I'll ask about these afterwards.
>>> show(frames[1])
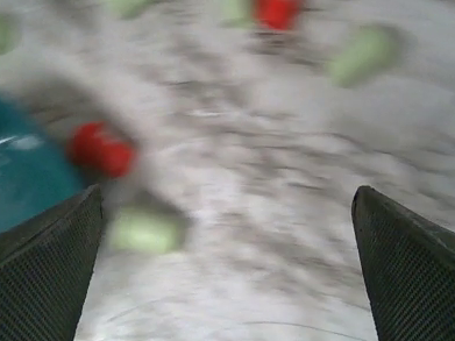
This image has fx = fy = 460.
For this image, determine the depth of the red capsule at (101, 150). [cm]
around 33.9cm
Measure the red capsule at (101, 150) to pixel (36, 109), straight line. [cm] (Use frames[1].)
around 9.7cm
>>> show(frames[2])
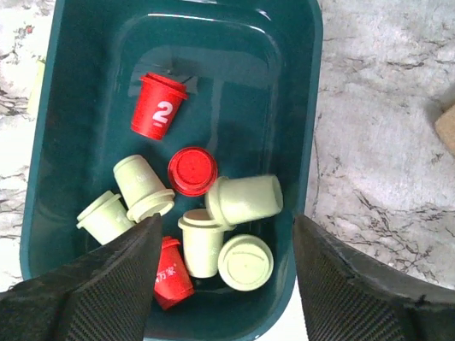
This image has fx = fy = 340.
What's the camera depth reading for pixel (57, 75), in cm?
around 20.9cm
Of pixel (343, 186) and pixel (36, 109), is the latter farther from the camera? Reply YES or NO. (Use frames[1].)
YES
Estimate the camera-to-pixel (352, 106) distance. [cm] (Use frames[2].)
around 27.1cm
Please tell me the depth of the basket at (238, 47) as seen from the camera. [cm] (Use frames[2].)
around 26.9cm
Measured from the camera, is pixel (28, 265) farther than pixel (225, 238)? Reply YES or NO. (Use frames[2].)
NO
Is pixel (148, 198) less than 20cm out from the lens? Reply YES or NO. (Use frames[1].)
NO
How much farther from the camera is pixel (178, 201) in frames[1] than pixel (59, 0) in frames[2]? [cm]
14.0cm
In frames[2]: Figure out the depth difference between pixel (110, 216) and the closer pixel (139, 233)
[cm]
around 11.5cm
